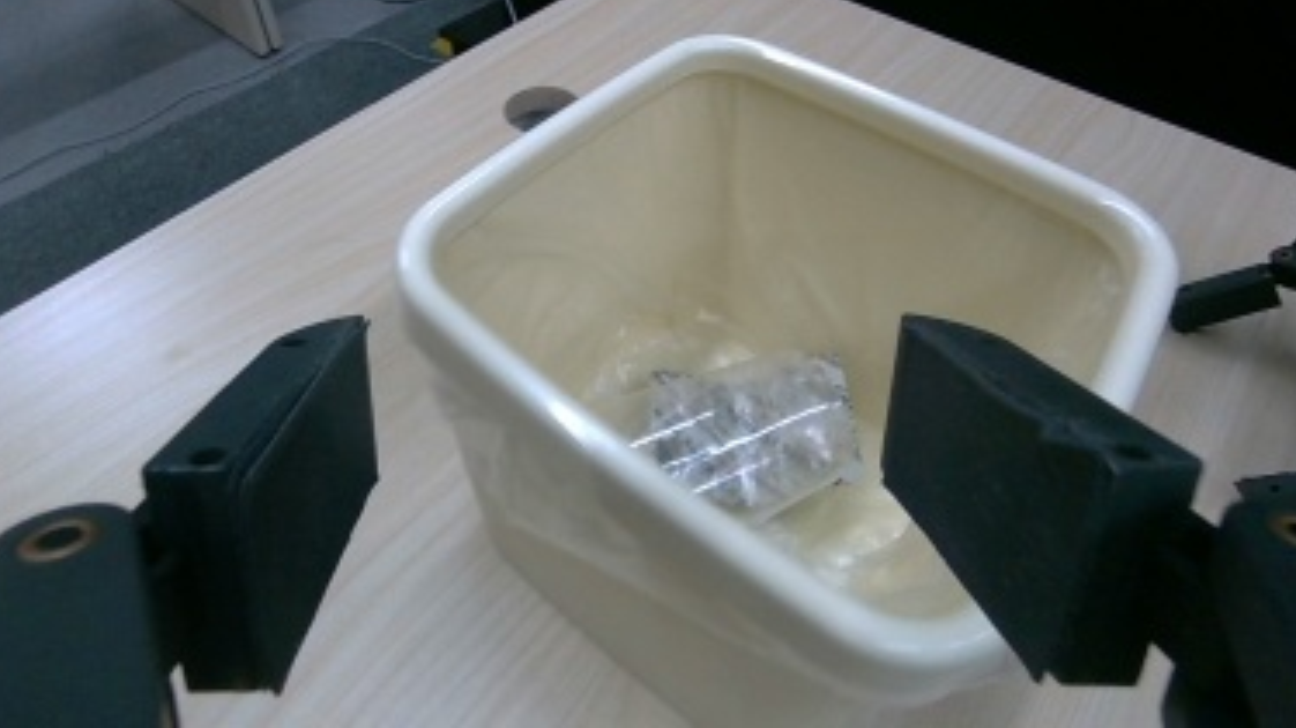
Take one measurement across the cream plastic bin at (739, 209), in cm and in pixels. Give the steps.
Physical span ≈ 20.4 cm
Edges: (614, 658), (869, 89)
Apparent span = √((869 - 614)² + (658 - 89)²) = 624 px
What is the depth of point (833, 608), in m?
0.13
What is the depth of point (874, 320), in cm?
27.9
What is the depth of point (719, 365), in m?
0.34
